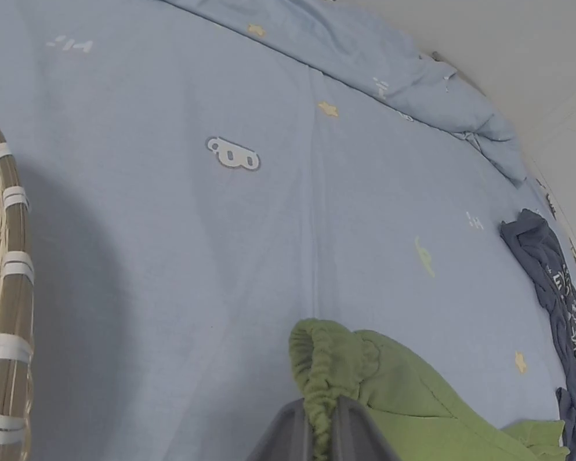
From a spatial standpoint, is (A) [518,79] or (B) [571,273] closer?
(B) [571,273]

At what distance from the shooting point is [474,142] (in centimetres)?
69.8

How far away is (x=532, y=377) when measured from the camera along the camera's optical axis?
0.316 metres

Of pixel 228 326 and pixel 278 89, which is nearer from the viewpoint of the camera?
pixel 228 326

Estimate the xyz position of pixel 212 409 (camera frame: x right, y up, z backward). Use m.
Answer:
(-0.047, -0.104, -0.158)

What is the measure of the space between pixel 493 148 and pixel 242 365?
0.852m

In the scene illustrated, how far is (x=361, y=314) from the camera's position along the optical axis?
0.799ft

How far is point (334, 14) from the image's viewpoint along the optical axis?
19.17 inches

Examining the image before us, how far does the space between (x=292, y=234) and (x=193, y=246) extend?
85 mm

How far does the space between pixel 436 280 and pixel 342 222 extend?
0.137 meters

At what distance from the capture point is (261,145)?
29.9 centimetres

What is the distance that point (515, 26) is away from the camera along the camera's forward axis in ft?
3.608

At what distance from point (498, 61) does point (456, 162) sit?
1.303 meters

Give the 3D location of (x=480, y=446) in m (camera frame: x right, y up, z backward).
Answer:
(0.151, -0.173, -0.174)

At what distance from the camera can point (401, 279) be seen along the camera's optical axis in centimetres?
29.1

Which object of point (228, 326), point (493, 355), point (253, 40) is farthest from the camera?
point (253, 40)

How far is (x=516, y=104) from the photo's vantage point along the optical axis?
1146 mm

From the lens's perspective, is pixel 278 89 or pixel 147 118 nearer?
pixel 147 118

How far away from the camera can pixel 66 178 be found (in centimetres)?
19.0

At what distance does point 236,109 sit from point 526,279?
569 mm

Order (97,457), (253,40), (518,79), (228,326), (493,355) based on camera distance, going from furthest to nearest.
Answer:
(518,79), (253,40), (493,355), (228,326), (97,457)

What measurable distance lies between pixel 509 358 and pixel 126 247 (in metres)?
0.445

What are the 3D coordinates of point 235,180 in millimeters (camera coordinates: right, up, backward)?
(-46, 43, -259)
